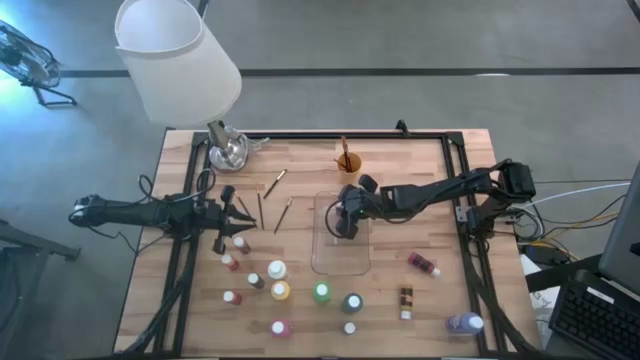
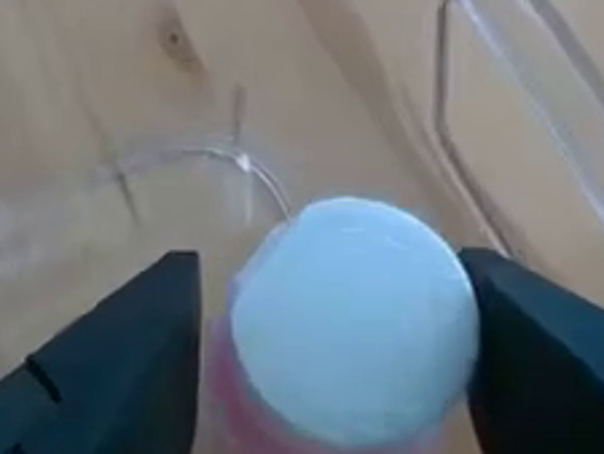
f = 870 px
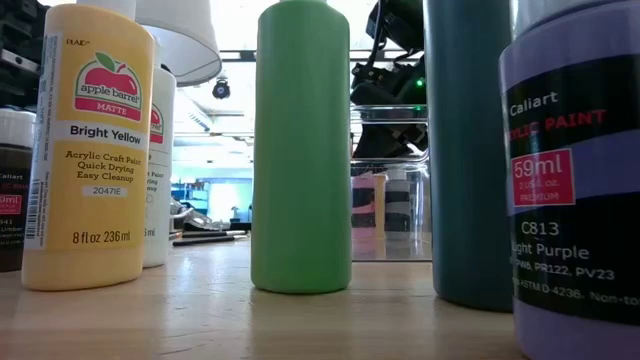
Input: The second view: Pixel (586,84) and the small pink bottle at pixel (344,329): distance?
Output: 6.4 inches
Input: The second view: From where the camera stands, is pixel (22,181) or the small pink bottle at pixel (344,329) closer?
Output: the small pink bottle at pixel (344,329)
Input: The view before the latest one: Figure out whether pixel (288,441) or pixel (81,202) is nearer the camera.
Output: pixel (288,441)
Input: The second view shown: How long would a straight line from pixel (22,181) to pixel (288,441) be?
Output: 5.4 inches
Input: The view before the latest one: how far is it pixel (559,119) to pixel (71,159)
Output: 4.8 inches
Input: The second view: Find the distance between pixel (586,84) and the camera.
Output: 8.8 inches
